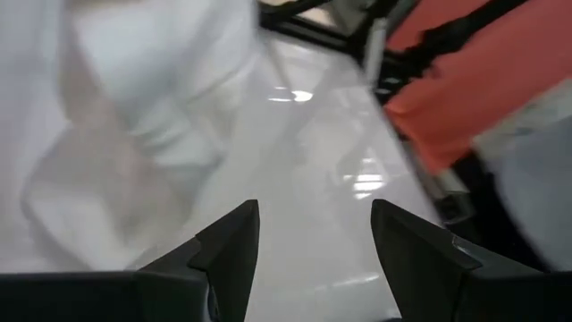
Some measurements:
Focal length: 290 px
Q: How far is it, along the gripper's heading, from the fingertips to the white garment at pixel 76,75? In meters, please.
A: 0.244
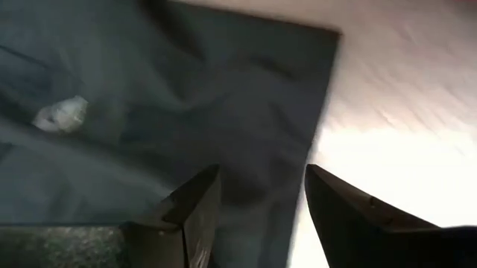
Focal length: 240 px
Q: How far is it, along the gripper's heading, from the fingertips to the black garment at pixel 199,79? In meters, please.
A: 0.078
